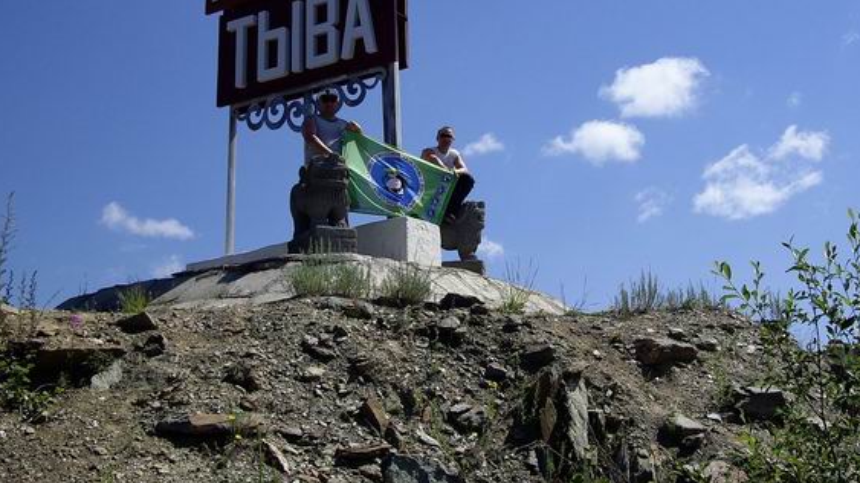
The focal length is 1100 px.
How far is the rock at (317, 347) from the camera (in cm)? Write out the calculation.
Opposite edges: (299, 342), (336, 355)
Physical span ≈ 27.3 cm
Span in the image = √((336 - 299)² + (355 - 342)²) = 39 px
Distance from the camera = focal length × physical span / span in the image = 1100 × 27.3 / 39 = 770.0 cm
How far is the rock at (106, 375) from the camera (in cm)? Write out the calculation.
Opposite edges: (90, 388), (124, 364)
Physical span ≈ 26.6 cm
Span in the image = √((124 - 90)² + (388 - 364)²) = 42 px
Distance from the camera = focal length × physical span / span in the image = 1100 × 26.6 / 42 = 696.7 cm
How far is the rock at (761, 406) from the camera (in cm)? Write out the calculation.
Opposite edges: (737, 405), (786, 404)
Physical span ≈ 34.1 cm
Span in the image = √((786 - 737)² + (405 - 404)²) = 49 px
Distance from the camera = focal length × physical span / span in the image = 1100 × 34.1 / 49 = 765.5 cm
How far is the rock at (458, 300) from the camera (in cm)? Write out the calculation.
Opposite edges: (439, 301), (483, 301)
Physical span ≈ 36.7 cm
Span in the image = 483 - 439 = 44 px
Distance from the camera = focal length × physical span / span in the image = 1100 × 36.7 / 44 = 917.5 cm
